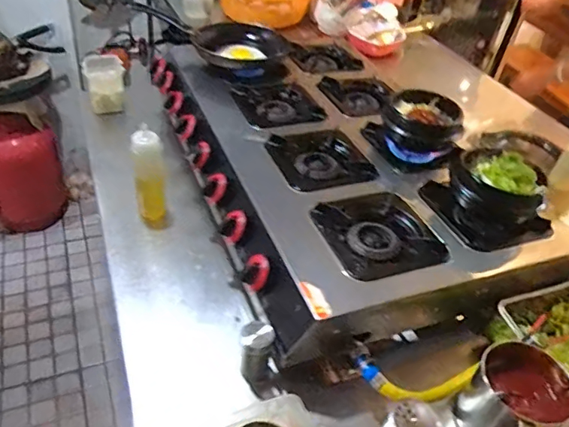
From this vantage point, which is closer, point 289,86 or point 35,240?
point 289,86

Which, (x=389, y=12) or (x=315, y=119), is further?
(x=389, y=12)

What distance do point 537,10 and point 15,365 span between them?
7.818 feet

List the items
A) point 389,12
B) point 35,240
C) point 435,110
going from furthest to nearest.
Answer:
point 35,240
point 389,12
point 435,110

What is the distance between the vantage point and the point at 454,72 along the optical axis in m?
2.129

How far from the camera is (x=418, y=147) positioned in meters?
1.001

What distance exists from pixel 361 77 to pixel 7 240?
5.127ft

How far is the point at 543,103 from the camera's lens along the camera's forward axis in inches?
71.29

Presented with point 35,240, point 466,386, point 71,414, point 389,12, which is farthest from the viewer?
point 35,240

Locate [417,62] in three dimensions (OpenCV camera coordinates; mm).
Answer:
(542, -614, 2044)

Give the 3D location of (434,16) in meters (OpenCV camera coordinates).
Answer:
(0.625, -0.820, 2.088)

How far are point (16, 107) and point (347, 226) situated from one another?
1339 mm

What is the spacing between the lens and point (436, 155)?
102.0cm

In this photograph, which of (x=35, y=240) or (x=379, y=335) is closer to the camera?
(x=379, y=335)

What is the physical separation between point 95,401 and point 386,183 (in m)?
1.133

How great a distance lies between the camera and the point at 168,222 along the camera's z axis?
100.1 cm

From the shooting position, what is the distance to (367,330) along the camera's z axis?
2.431 ft

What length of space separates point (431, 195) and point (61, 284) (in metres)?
1.472

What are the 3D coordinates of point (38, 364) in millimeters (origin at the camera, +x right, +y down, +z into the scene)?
(-790, 487, 1581)

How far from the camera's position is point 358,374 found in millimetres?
712

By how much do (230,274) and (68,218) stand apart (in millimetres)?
1448

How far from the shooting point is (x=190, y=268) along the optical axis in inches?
35.61

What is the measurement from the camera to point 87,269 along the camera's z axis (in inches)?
74.81
